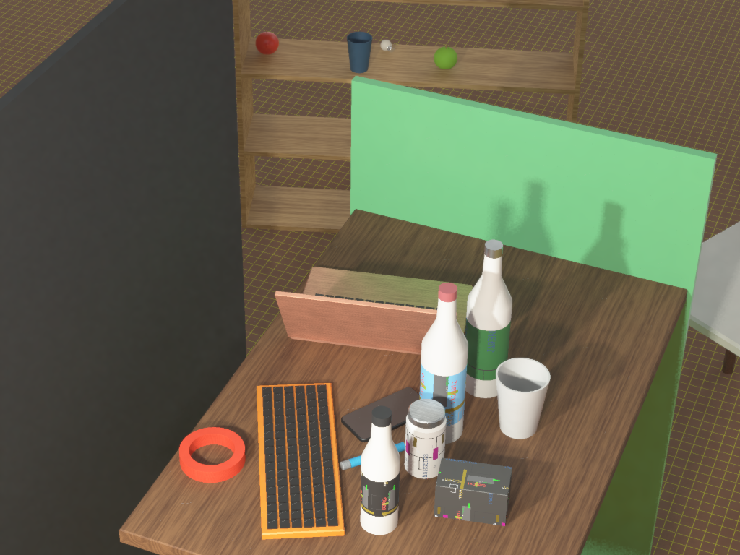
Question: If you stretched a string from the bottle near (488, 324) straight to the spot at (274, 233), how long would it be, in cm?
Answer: ~192 cm.

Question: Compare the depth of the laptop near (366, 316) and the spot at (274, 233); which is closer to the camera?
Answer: The laptop near (366, 316).

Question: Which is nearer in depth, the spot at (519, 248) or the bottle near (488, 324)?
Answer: The bottle near (488, 324).

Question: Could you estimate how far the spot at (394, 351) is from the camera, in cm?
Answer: ~295 cm.

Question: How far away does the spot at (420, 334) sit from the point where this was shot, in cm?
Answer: ~286 cm.

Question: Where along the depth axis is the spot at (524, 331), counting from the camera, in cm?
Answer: ~301 cm.

